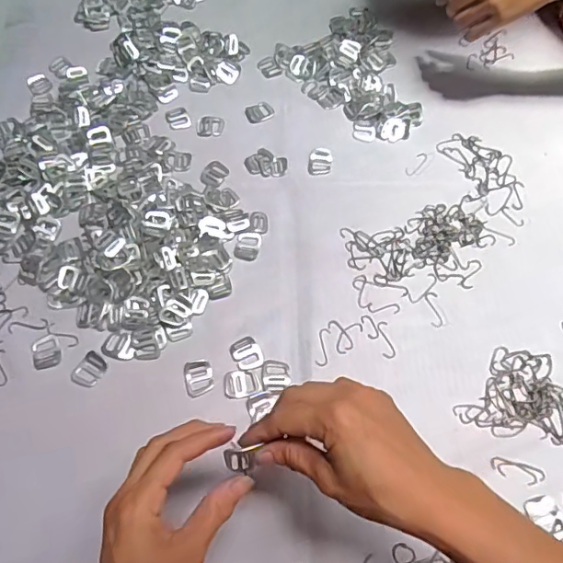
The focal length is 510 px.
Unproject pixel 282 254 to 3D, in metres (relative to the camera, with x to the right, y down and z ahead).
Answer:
(0.002, -0.030, 0.558)

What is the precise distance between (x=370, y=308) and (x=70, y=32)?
22.41 inches

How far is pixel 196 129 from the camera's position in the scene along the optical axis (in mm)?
638

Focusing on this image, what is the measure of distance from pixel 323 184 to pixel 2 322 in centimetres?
37.6

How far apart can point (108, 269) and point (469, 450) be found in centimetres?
39.4

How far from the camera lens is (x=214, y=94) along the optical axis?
2.173ft

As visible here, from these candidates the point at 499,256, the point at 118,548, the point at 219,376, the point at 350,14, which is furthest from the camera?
the point at 350,14

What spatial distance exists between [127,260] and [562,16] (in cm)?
66.4

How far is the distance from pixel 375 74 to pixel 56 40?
1.444 ft

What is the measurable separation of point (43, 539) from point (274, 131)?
49.2 centimetres

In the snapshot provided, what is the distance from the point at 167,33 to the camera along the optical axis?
2.276 feet

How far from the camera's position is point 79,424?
479 millimetres

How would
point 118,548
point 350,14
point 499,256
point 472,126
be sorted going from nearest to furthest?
point 118,548 < point 499,256 < point 472,126 < point 350,14

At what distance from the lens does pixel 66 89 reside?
2.179ft

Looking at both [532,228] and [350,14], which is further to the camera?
[350,14]

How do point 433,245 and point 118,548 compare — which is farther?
point 433,245

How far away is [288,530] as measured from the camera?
0.440m

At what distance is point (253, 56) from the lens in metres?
0.688

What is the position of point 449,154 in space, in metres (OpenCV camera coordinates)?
(0.204, -0.155, 0.623)

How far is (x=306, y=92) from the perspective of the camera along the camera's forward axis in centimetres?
66.4

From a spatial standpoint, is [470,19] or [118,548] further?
[470,19]

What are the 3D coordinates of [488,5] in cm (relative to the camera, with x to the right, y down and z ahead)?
(22.2, -29.6, 54.9)

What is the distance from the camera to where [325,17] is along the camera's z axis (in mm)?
724
